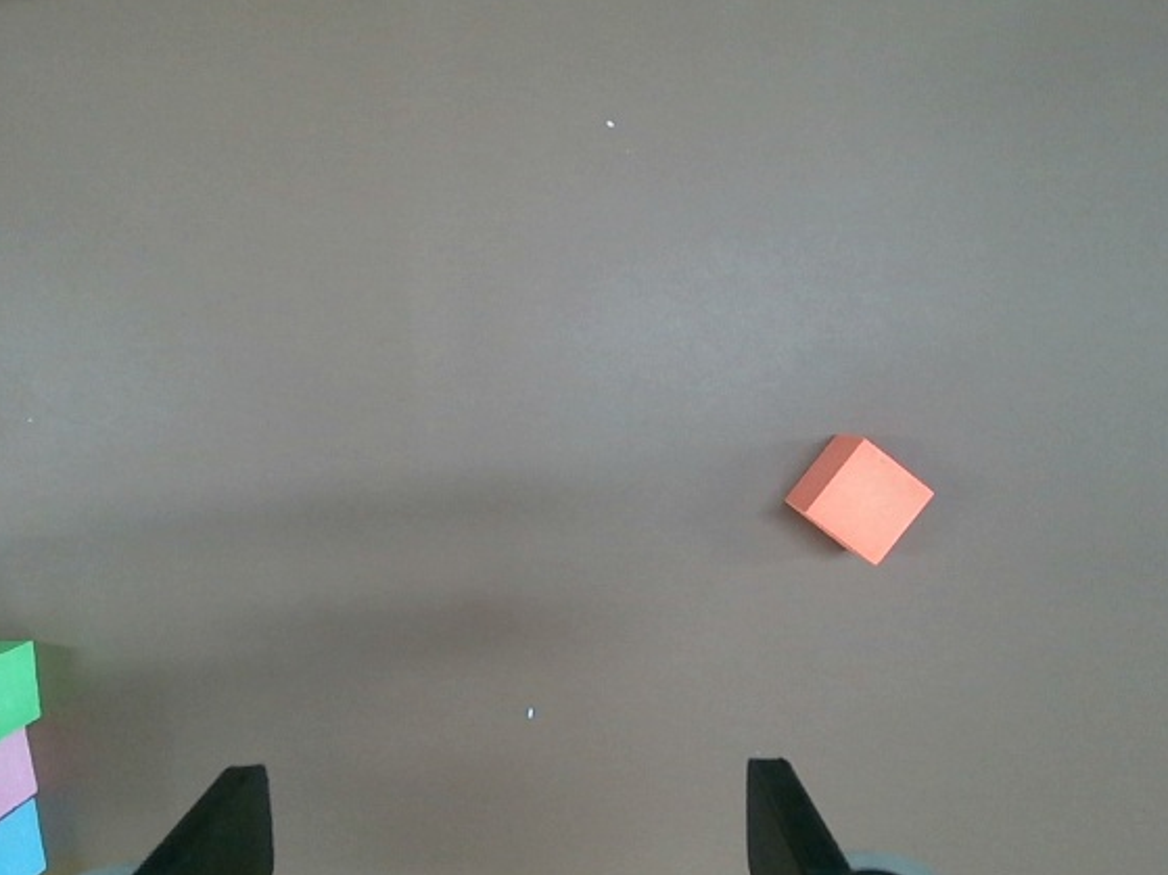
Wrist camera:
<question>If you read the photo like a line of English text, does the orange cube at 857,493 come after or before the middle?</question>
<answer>after</answer>
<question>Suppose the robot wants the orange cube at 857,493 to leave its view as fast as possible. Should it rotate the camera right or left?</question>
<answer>left</answer>
